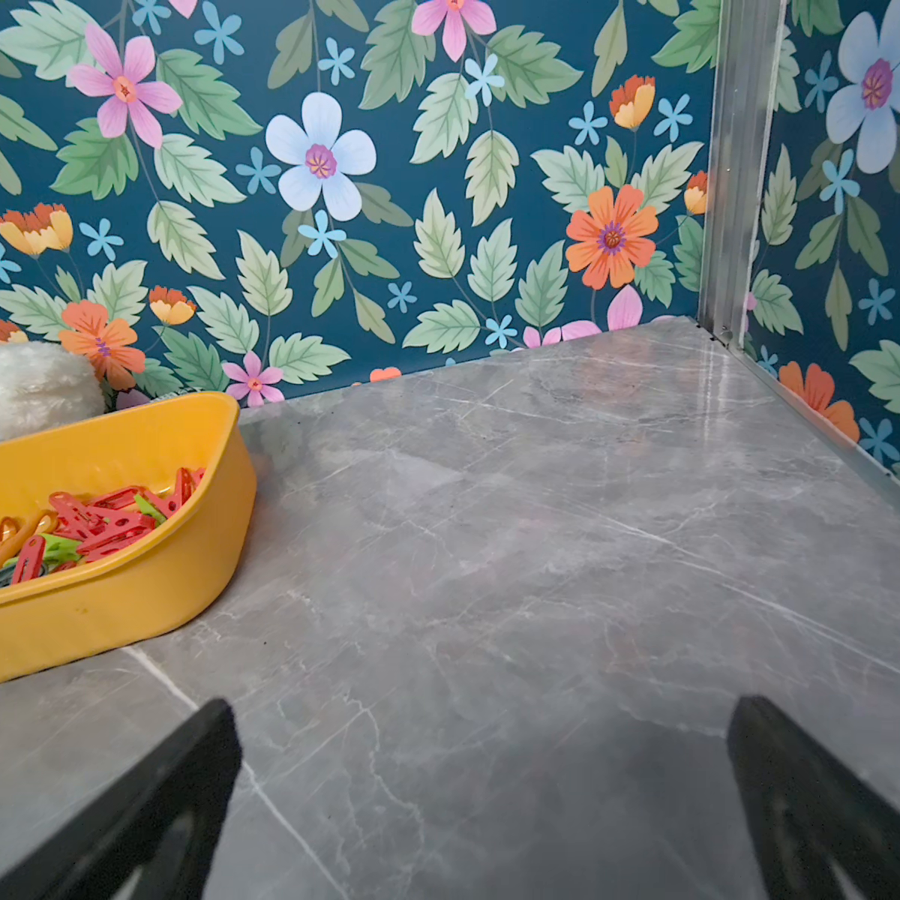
Measured left/right from the fingertips, the red clothespin at pixel x=31, y=557 sits 279 mm to the left.
The photo places the red clothespin at pixel x=31, y=557 at a depth of 316 mm.
